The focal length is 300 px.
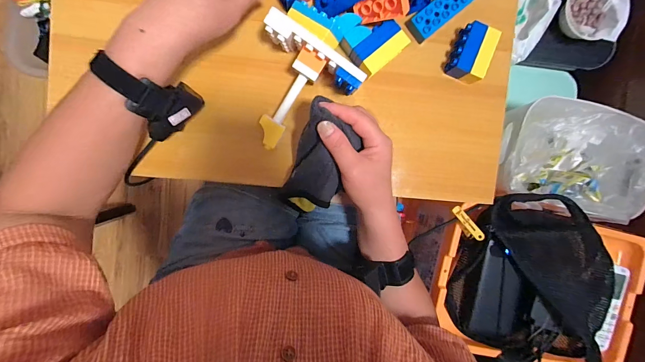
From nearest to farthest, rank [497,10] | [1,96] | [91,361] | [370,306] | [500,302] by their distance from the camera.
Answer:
1. [91,361]
2. [370,306]
3. [497,10]
4. [500,302]
5. [1,96]

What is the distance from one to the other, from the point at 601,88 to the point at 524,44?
0.36 meters

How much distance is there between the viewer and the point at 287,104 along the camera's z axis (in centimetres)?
38.1

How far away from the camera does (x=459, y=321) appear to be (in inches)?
19.57

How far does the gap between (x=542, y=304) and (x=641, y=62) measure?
1.879 ft

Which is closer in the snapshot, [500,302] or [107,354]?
[107,354]

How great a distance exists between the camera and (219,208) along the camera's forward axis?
1.456 ft

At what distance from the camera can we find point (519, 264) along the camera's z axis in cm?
46.0

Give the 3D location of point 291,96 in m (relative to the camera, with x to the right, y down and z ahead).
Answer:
(-0.038, -0.106, 0.379)

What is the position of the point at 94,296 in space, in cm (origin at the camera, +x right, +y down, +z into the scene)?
(-19.3, 9.8, 25.8)

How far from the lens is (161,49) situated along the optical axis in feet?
0.94

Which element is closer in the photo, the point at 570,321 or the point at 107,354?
the point at 107,354

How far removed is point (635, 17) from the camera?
0.66 metres

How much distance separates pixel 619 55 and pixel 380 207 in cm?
78.1

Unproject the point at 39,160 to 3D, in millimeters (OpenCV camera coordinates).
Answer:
(-255, -18, 273)

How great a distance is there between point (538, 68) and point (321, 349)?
2.741ft

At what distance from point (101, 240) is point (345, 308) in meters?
0.91

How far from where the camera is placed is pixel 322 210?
0.47m

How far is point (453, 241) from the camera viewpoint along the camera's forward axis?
0.46 metres

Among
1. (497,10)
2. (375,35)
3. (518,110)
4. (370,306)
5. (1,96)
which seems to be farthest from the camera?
(1,96)

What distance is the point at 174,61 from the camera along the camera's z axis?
29.7cm

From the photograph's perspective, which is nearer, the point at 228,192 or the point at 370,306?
the point at 370,306

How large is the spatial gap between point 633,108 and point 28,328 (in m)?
0.99
